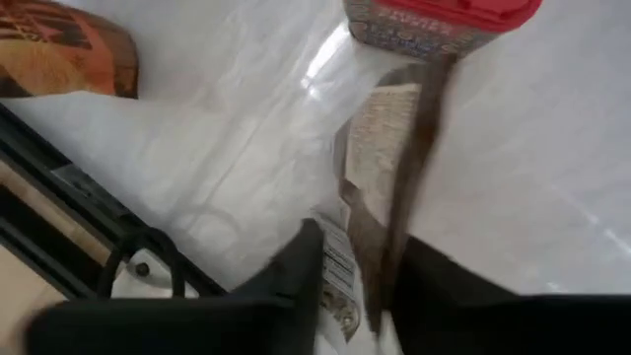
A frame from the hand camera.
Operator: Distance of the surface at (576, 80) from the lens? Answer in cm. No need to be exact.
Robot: 16
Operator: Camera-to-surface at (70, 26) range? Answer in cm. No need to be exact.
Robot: 15
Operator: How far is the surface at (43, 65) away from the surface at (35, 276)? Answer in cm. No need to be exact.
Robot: 16
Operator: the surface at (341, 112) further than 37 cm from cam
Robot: nope
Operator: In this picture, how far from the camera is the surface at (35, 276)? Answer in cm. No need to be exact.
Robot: 22
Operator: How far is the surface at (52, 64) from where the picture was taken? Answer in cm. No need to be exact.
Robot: 14
